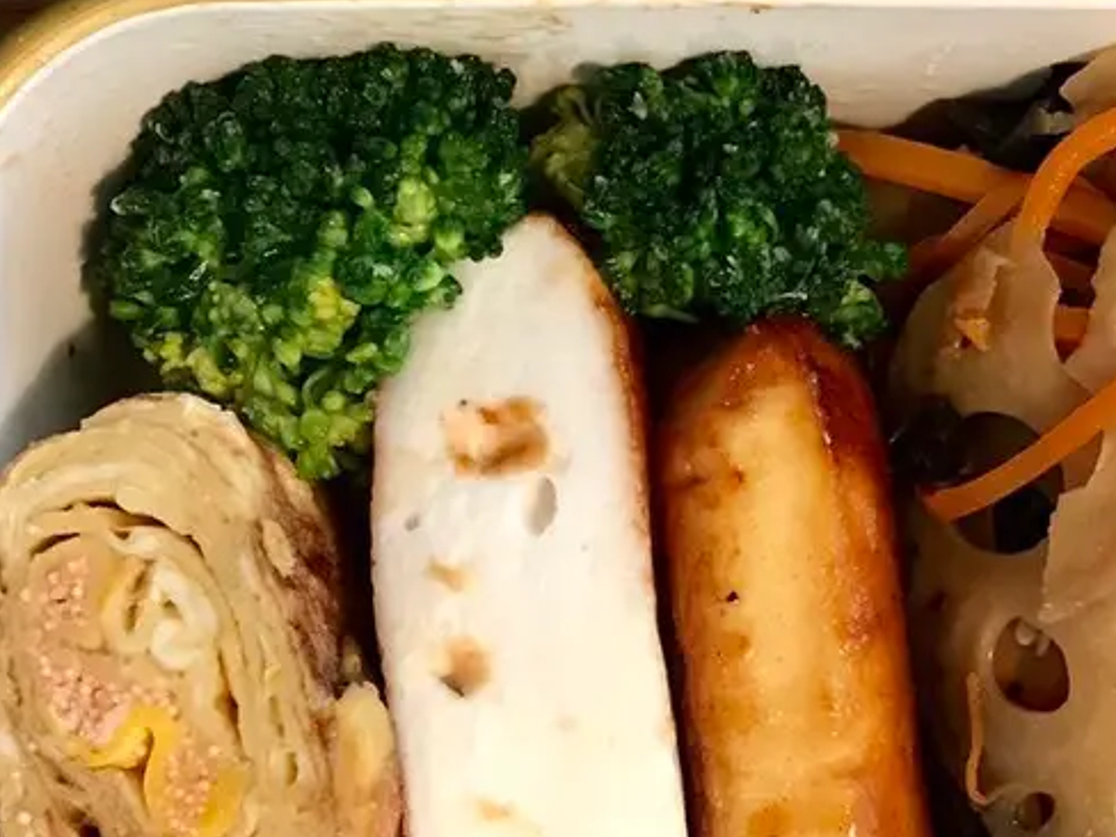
check: width of the broccoli floret seen at (305,229) < 20mm?
no
Depth of the rolled omelet slice from the viewer?
285mm
